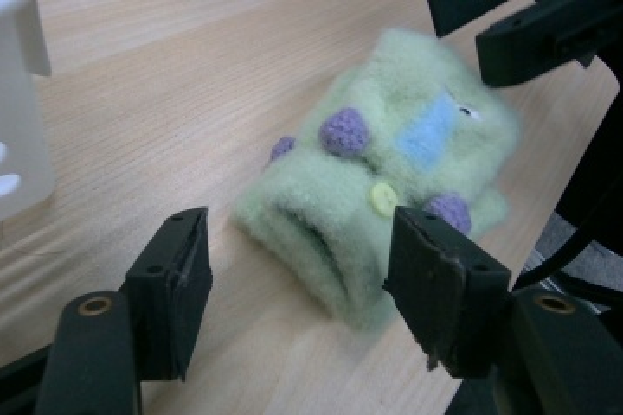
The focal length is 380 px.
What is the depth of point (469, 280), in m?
0.07
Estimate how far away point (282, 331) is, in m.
0.13
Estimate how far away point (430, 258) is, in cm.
7.7
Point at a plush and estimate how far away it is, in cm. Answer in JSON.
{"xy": [405, 140], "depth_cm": 12.4}
